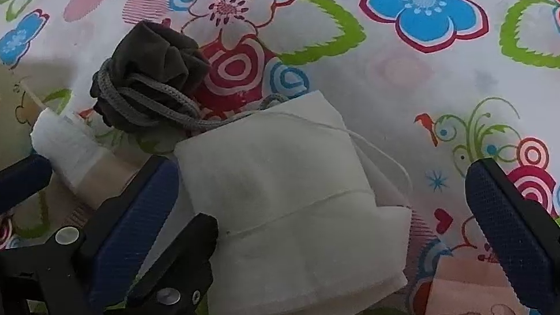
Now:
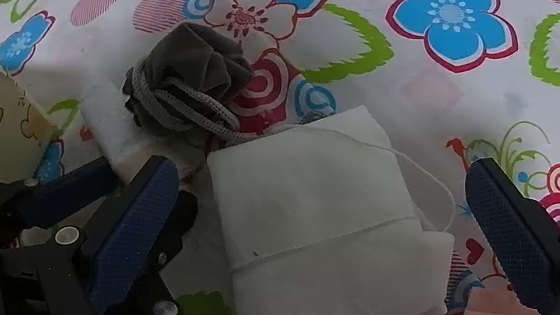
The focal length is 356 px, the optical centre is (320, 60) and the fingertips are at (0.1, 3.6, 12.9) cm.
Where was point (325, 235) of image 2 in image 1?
[283, 212]
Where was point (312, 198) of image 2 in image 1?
[271, 178]
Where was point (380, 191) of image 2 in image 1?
[335, 168]
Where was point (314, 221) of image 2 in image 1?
[273, 199]
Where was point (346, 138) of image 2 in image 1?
[300, 120]
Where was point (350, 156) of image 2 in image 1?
[305, 136]
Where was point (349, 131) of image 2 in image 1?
[304, 114]
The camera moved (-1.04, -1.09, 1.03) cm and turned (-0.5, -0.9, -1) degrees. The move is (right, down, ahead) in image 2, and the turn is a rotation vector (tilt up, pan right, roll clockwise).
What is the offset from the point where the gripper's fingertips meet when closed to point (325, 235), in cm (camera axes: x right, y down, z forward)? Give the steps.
Match in image 1: (283, 212)
Lens distortion: too large to triangulate
Estimated depth: about 10.7 cm
Right of the camera: about 0.2 cm
Down from the camera: about 5.8 cm
Offset = (right, down, depth) - fingertips = (0.2, 5.8, 10.7) - (0.1, 3.6, 12.9) = (0.1, 2.2, -2.2) cm
Would the fingertips close on that exact spot? maybe
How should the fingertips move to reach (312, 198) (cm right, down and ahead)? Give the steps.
Match in image 1: (271, 178)
Lens distortion: too large to triangulate
Estimated depth: about 11.7 cm
Right of the camera: about -0.2 cm
Down from the camera: about 4.8 cm
Offset = (right, down, depth) - fingertips = (-0.2, 4.8, 11.7) - (0.1, 3.6, 12.9) = (-0.3, 1.2, -1.2) cm
Would the fingertips close on that exact spot? yes
